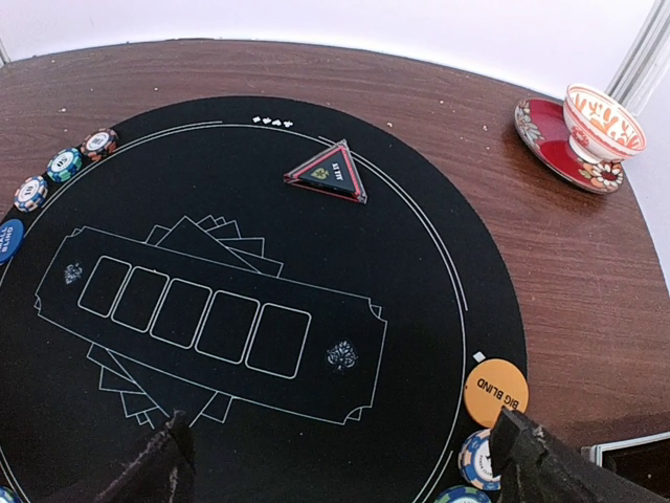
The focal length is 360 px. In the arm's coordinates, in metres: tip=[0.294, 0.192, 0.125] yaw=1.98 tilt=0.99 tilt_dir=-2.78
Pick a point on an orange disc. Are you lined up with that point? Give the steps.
Orange disc: pixel (496, 385)
Where the gripper would land if lowered straight down: (332, 446)
Gap right in the picture ≈ 0.109 m
Gap up in the picture ≈ 0.032 m
Picture right, in the arm's axes = (cos(yaw), sin(yaw)) = (cos(1.98), sin(1.98)) = (-0.398, 0.917)
Picture up, in the arm's axes = (-sin(yaw), cos(yaw)) = (-0.917, -0.398)
Move = gap right · picture right + gap up · picture up = 0.109 · (-0.398, 0.917) + 0.032 · (-0.917, -0.398) = (-0.073, 0.087) m
Goal = tip + move = (0.294, 0.192) + (-0.073, 0.087) = (0.221, 0.279) m
Distance to move = √((-0.073)² + 0.087²) = 0.114 m
Lined up (within 0.02 m)? 0.114 ≥ 0.02, so no
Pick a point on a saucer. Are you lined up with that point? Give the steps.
Saucer: pixel (542, 131)
Where the gripper would land if lowered straight down: (332, 446)
Gap right in the picture ≈ 0.252 m
Gap up in the picture ≈ 0.312 m
Picture right, in the arm's axes = (cos(yaw), sin(yaw)) = (cos(1.98), sin(1.98)) = (-0.398, 0.917)
Picture up, in the arm's axes = (-sin(yaw), cos(yaw)) = (-0.917, -0.398)
Move = gap right · picture right + gap up · picture up = 0.252 · (-0.398, 0.917) + 0.312 · (-0.917, -0.398) = (-0.386, 0.107) m
Goal = tip + move = (0.294, 0.192) + (-0.386, 0.107) = (-0.092, 0.299) m
Distance to move = √((-0.386)² + 0.107²) = 0.401 m
Lined up (within 0.02 m)? 0.401 ≥ 0.02, so no
